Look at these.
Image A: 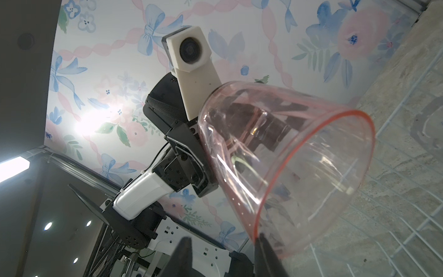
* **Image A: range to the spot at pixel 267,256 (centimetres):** 7.9
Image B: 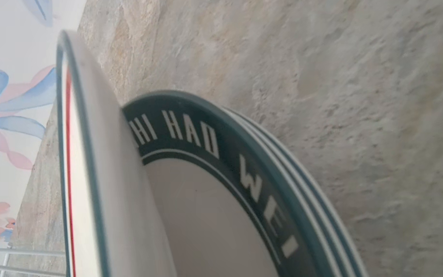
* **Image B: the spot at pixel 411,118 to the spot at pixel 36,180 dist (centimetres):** 43.2
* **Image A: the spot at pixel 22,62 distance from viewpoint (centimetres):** 131.0
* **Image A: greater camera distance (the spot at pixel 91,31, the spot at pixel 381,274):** spot at pixel 91,31
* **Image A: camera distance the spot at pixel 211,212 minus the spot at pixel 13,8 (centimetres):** -26.6
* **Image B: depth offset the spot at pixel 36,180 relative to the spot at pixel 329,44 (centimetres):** 27.9
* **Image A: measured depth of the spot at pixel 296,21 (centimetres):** 60.8
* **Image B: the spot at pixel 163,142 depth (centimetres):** 13.0
